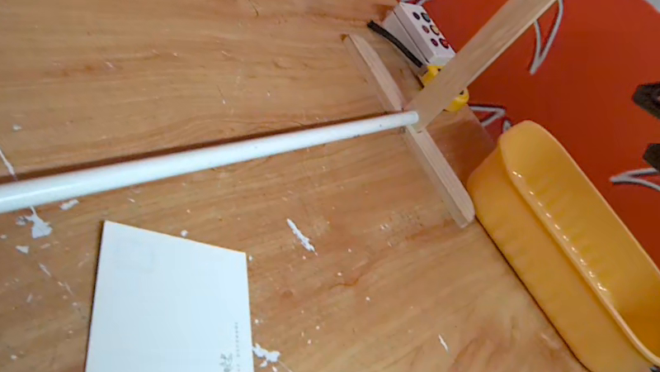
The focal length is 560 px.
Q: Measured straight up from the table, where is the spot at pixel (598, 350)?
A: It's 2.9 cm up.
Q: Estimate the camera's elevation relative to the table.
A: The camera is at 28.4 cm.
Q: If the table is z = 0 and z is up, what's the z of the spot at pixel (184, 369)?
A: Its height is 0.0 cm.
